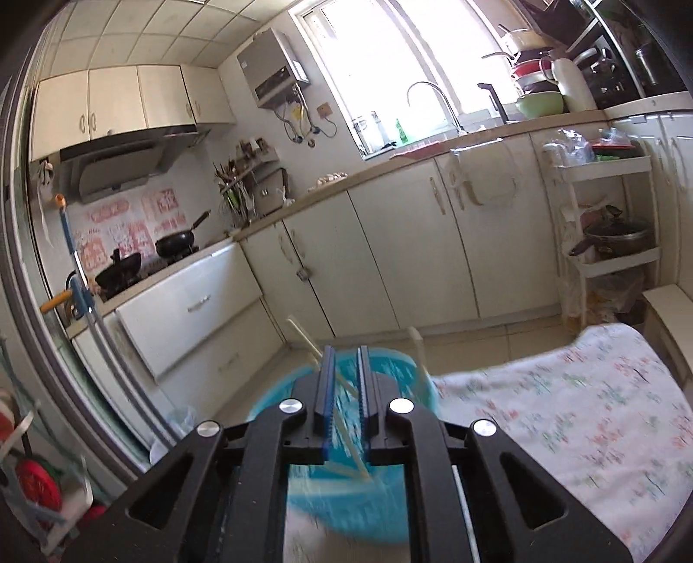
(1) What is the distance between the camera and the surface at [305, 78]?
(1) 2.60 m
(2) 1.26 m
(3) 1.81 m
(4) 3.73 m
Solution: 2
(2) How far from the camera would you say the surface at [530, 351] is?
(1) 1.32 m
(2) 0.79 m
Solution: 2
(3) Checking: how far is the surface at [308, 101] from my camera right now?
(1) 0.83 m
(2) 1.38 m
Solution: 2
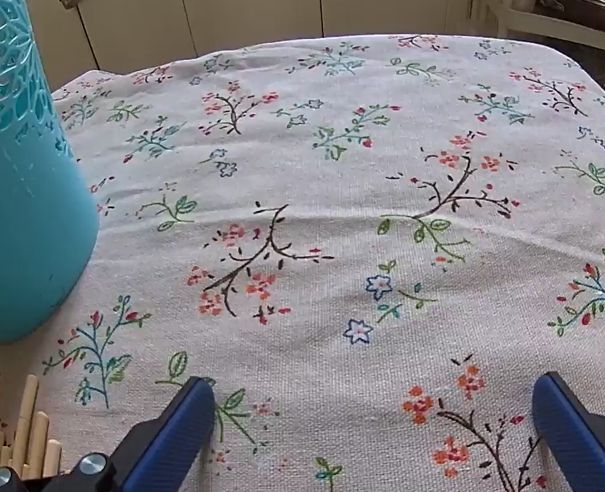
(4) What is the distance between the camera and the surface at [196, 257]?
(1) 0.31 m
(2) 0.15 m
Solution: 2
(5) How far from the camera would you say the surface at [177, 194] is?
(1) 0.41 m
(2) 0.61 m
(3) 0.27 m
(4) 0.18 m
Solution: 4
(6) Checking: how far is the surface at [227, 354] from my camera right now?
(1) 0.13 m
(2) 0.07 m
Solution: 1
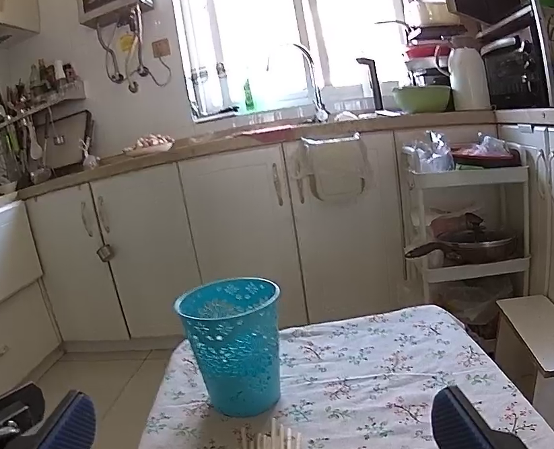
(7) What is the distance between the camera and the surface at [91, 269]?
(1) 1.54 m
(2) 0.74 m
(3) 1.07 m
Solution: 1
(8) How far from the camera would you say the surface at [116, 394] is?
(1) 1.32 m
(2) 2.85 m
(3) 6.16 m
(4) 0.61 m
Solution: 1
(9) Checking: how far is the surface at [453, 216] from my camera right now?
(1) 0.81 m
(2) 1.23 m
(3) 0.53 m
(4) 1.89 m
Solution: 2
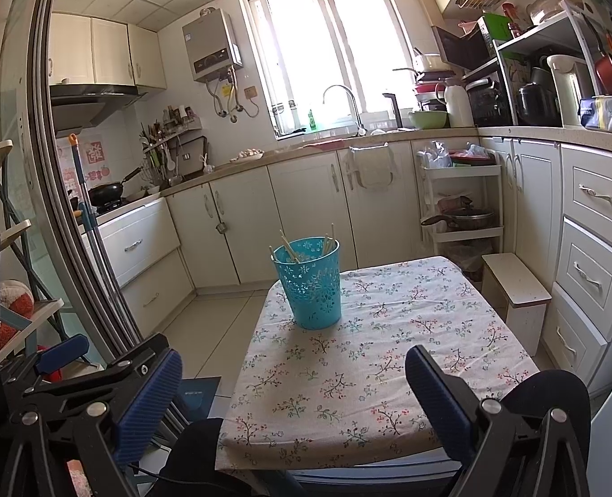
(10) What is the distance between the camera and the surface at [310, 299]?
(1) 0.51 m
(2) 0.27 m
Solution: 1
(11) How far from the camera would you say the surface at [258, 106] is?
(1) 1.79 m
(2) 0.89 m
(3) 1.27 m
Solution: 1
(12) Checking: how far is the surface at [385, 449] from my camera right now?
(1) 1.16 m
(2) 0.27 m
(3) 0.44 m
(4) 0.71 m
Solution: 2
